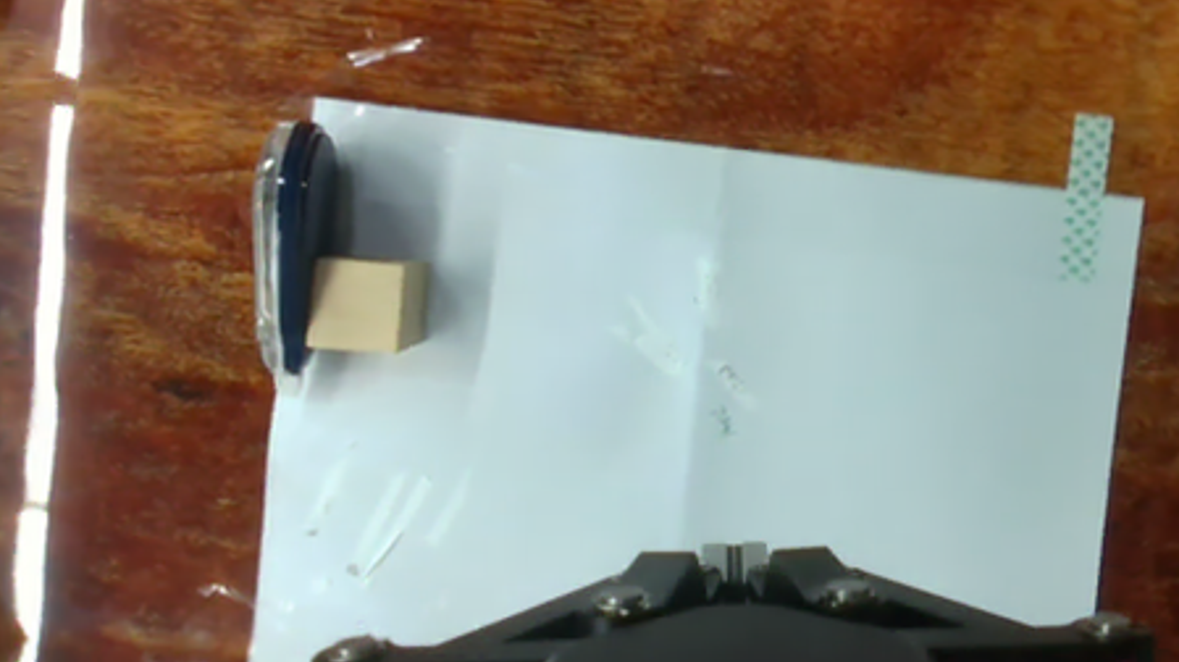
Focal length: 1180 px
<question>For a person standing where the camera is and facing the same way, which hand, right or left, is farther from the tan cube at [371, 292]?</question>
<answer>right</answer>
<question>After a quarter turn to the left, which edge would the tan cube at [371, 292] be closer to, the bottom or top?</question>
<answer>bottom</answer>
